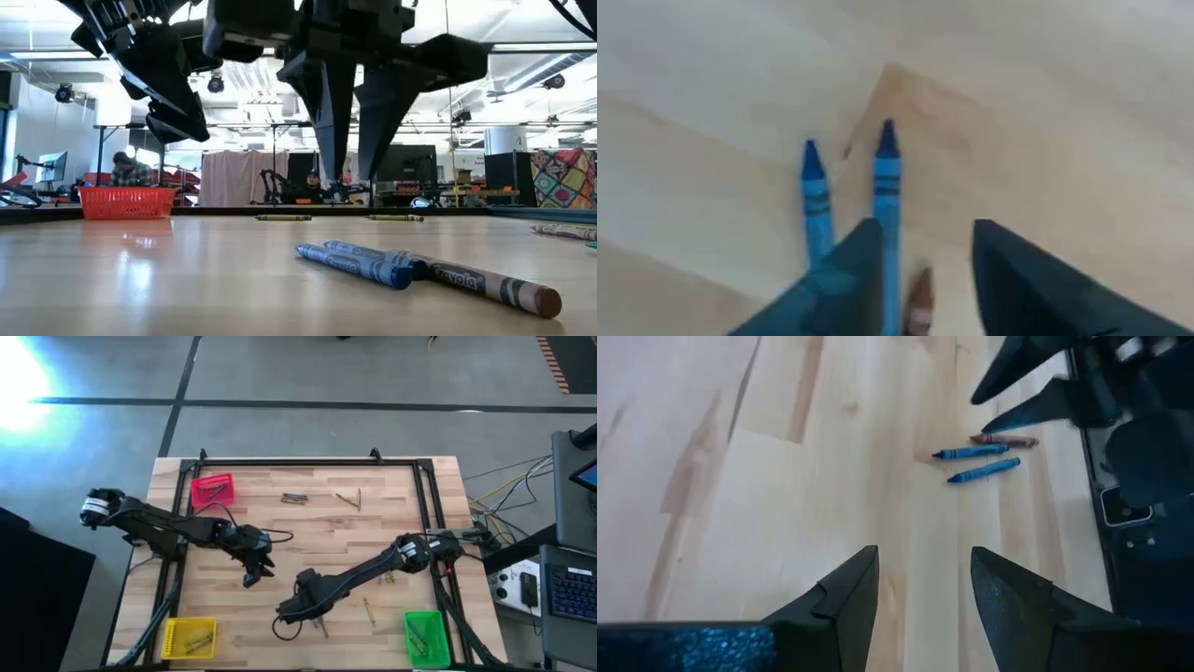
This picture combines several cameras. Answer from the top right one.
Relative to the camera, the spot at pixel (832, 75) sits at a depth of 147 millimetres.
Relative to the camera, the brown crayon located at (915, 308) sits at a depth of 166 millimetres.
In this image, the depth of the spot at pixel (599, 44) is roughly 143 millimetres.
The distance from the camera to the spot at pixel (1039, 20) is 146 millimetres.
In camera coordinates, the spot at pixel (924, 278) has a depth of 164 millimetres.
